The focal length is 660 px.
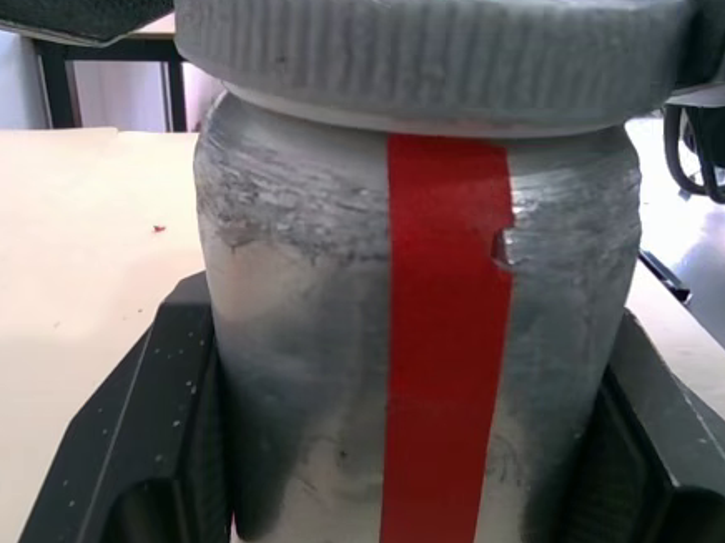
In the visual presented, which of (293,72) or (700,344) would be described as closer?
(293,72)

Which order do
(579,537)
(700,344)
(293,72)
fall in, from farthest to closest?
1. (700,344)
2. (579,537)
3. (293,72)

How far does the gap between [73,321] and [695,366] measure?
0.315m

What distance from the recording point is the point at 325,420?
0.064 meters

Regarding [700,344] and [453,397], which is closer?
[453,397]

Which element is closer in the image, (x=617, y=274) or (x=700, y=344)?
(x=617, y=274)

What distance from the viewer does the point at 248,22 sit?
0.177 ft

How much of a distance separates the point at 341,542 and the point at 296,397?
18 mm

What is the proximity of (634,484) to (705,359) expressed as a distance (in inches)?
12.21

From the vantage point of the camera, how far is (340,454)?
0.065 m

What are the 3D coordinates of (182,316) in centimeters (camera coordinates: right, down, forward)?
(-2.1, 0.5, 7.4)

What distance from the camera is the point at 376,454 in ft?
0.211

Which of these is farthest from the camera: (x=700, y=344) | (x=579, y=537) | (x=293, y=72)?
(x=700, y=344)

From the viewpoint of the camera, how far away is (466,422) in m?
0.063

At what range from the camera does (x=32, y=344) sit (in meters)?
0.321

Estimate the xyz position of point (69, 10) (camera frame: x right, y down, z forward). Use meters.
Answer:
(-0.038, -0.034, 0.081)

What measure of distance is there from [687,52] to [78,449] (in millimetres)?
68

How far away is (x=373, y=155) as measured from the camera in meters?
0.056

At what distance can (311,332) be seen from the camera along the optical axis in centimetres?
6.0

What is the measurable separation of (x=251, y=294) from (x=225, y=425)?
2.0cm

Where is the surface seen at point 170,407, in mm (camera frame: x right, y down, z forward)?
(-19, 13, 63)

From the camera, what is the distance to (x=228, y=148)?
2.35 inches
